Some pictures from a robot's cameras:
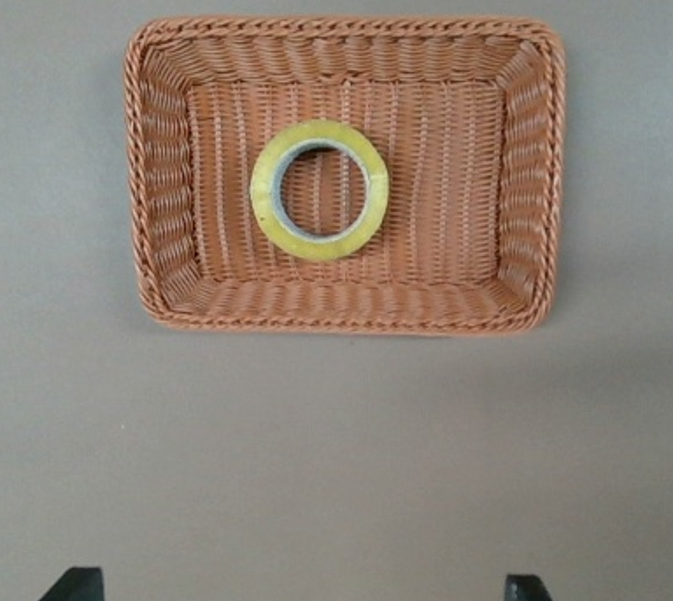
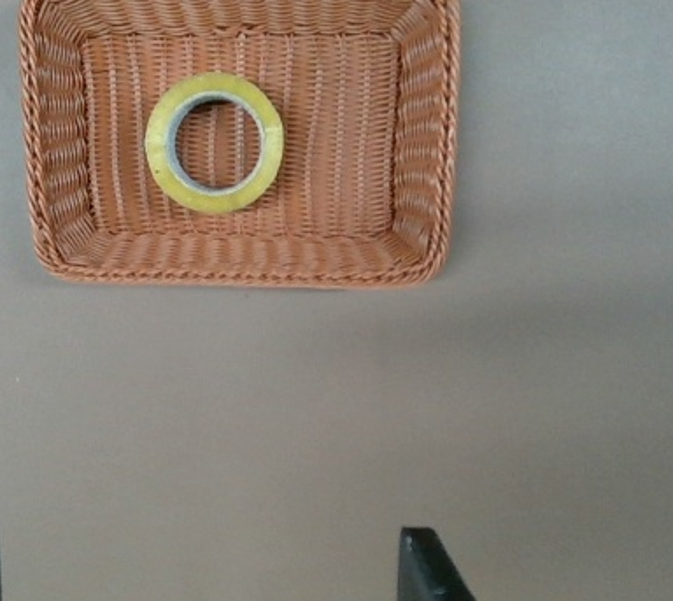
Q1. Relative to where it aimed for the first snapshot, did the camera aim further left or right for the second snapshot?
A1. right

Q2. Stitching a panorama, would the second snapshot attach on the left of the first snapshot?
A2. no

